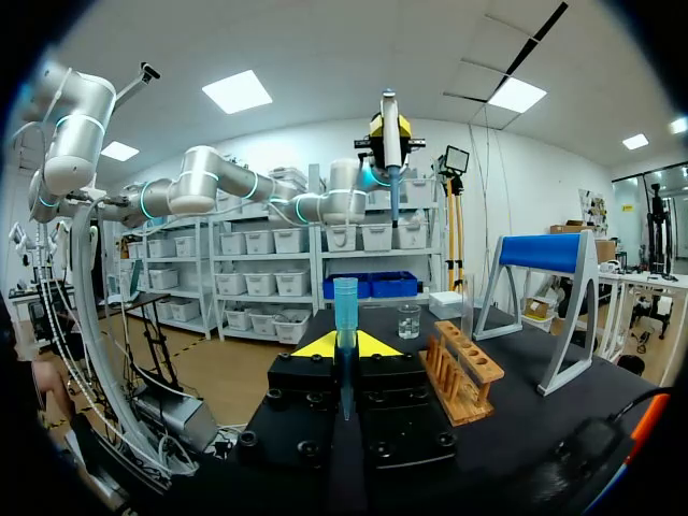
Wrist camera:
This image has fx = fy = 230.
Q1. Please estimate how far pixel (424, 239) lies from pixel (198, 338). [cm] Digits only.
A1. 271

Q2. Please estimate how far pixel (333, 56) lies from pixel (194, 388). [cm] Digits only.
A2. 291

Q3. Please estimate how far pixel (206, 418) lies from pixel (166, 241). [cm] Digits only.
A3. 251

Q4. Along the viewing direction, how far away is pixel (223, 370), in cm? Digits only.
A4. 153

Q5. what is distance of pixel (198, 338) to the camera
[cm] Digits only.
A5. 211

